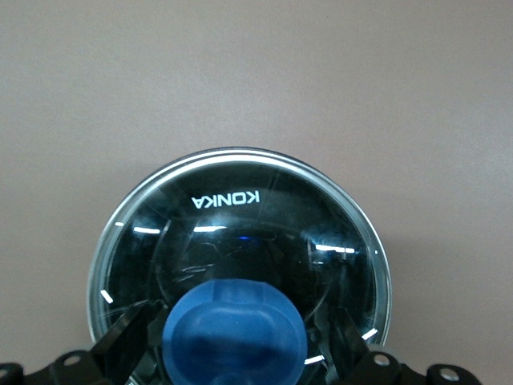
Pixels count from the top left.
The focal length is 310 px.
the blue knob near (x=234, y=330) fingertip range (m) = 0.03
